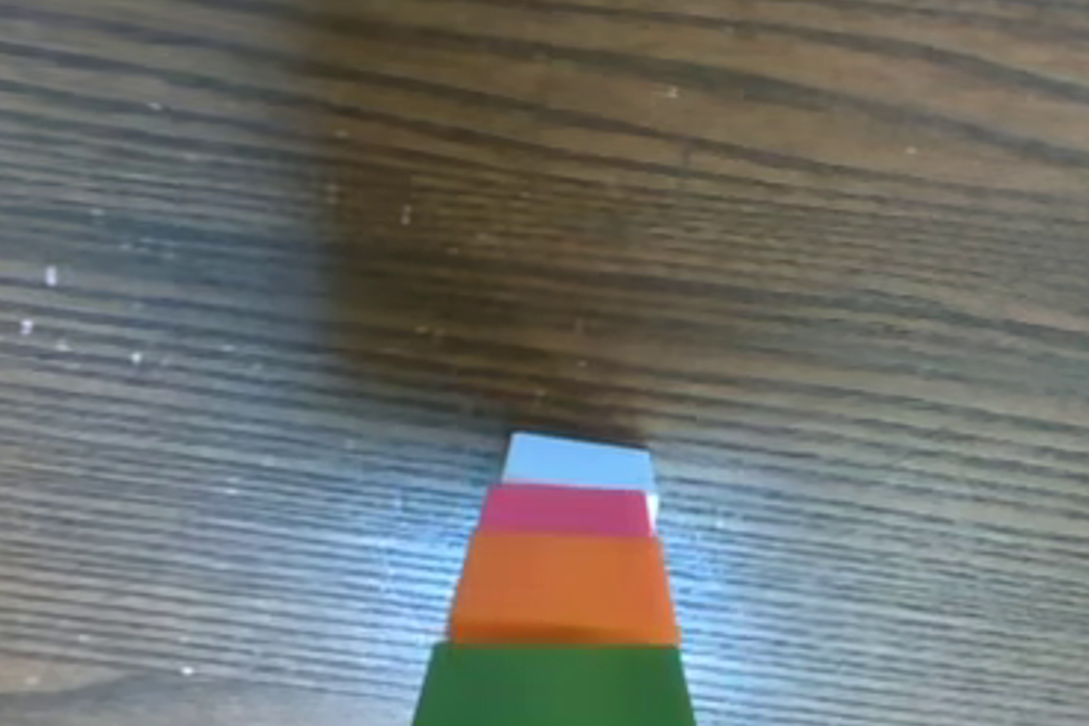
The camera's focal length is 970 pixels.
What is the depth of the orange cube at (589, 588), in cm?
11.6
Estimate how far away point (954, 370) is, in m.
0.175
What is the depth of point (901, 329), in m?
0.173
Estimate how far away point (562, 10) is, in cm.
15.8
